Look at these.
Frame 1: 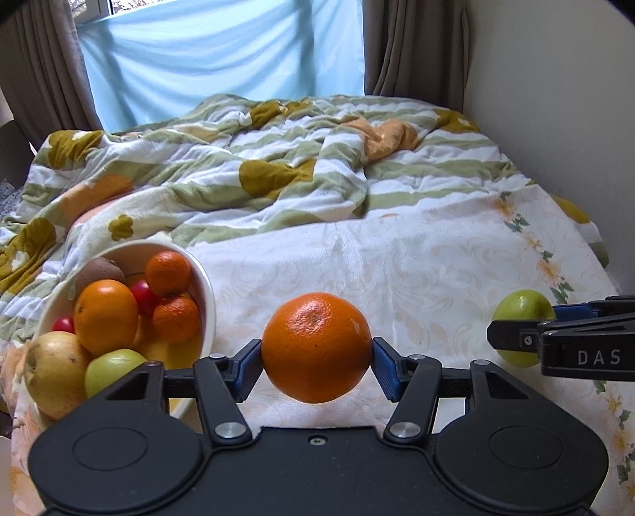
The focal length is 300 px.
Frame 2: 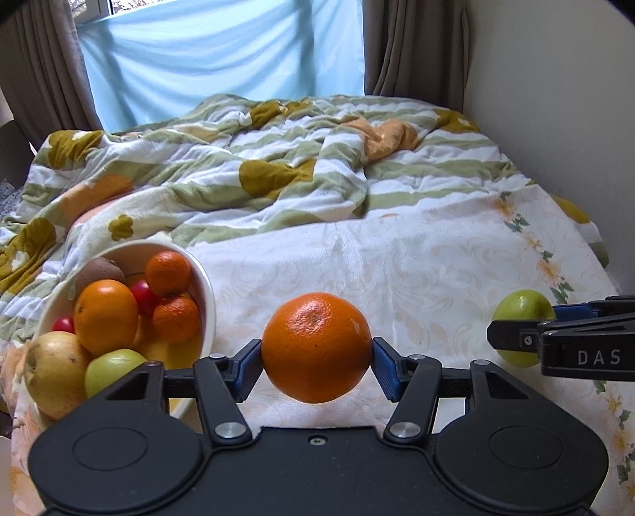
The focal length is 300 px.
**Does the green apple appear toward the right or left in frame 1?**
left

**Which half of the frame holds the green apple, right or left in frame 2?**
left

